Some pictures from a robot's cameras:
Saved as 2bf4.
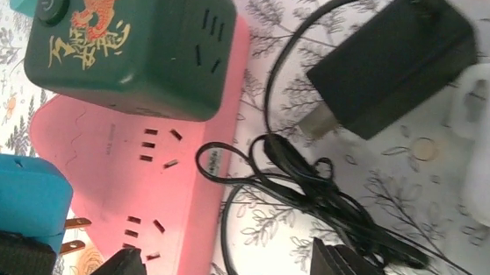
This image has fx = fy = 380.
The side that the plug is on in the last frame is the right.
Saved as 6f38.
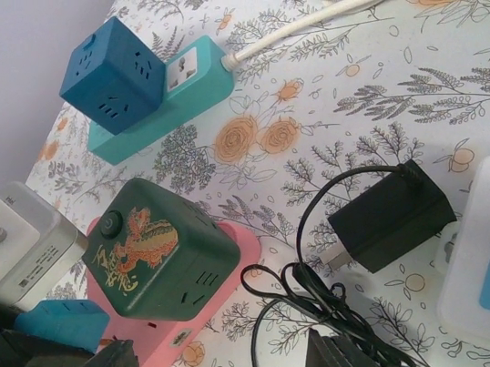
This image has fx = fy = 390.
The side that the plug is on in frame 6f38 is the left.
